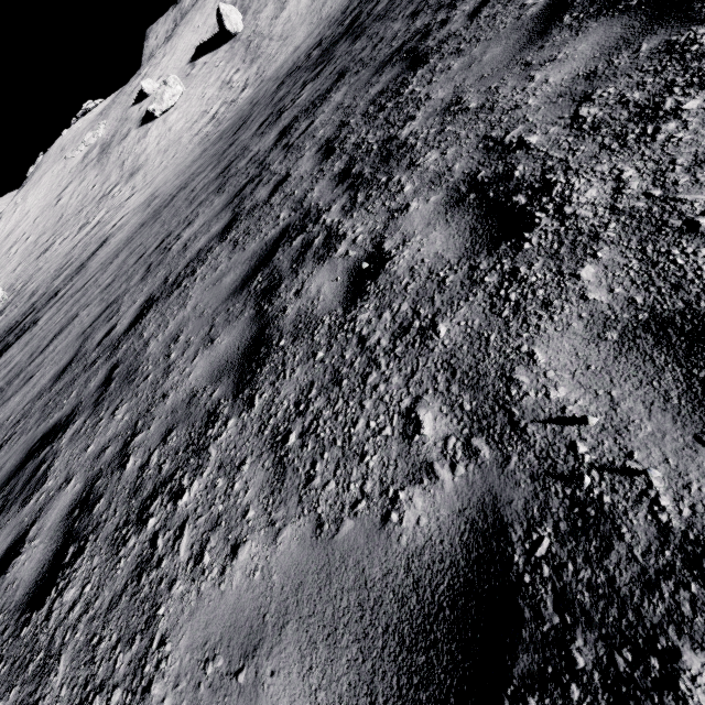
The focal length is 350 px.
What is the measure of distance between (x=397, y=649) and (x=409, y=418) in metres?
0.89

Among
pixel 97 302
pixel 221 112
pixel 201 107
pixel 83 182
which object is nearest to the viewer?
pixel 97 302

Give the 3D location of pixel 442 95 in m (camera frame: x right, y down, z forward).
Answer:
(1.07, -3.06, 4.20)

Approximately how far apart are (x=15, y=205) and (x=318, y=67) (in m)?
42.7

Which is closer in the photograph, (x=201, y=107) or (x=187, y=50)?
(x=201, y=107)

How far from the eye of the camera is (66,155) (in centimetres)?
3700

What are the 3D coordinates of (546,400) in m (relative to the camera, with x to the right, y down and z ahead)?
(0.79, 0.20, 1.44)

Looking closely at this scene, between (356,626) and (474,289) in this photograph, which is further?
(474,289)

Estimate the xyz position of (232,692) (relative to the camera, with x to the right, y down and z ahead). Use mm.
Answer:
(-483, 1373, 1424)

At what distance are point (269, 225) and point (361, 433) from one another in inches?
157

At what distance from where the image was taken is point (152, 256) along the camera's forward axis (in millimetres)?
8672

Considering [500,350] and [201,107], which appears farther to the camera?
[201,107]

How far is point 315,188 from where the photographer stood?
15.6 feet

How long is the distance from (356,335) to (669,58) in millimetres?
2718

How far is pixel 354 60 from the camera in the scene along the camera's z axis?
9258 millimetres

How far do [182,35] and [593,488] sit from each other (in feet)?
178

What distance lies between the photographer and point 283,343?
2832 millimetres

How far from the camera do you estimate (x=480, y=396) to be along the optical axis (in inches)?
63.5

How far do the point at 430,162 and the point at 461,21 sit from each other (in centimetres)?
441

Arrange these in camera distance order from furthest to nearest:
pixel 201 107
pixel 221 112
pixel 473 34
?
1. pixel 201 107
2. pixel 221 112
3. pixel 473 34

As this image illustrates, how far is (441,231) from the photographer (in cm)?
255

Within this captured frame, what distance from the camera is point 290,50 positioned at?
23516 millimetres

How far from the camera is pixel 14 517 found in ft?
12.1
